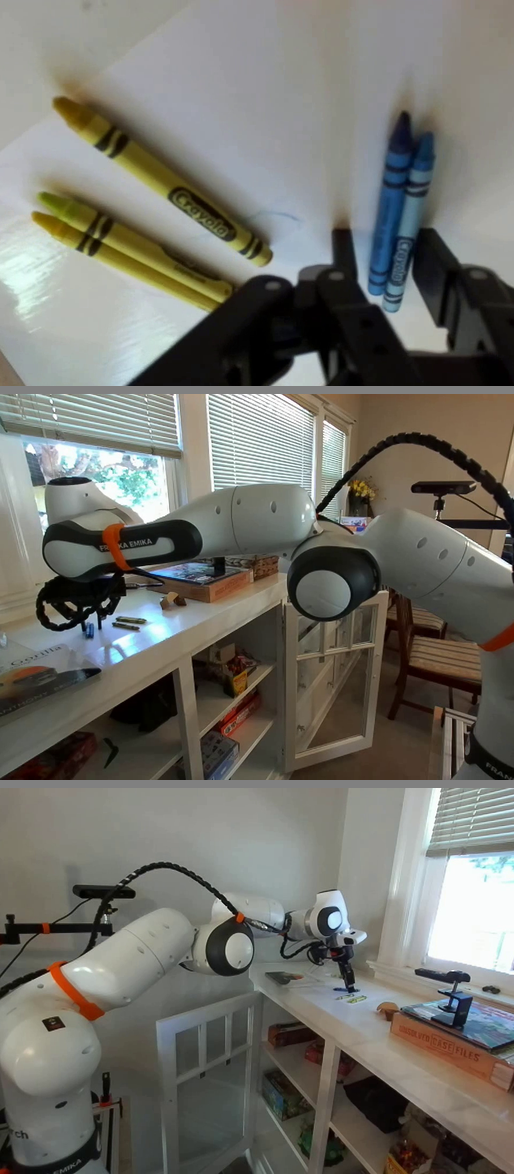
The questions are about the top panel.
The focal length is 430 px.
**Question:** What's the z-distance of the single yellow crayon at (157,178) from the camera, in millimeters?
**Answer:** That's 136 millimeters.

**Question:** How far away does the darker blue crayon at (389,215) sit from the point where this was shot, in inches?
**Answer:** I'd estimate 6.1 inches.

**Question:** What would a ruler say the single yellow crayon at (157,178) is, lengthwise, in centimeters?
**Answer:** 9.1 centimeters.

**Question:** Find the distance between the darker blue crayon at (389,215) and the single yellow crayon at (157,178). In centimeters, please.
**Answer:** About 8.0 centimeters, straight-line.

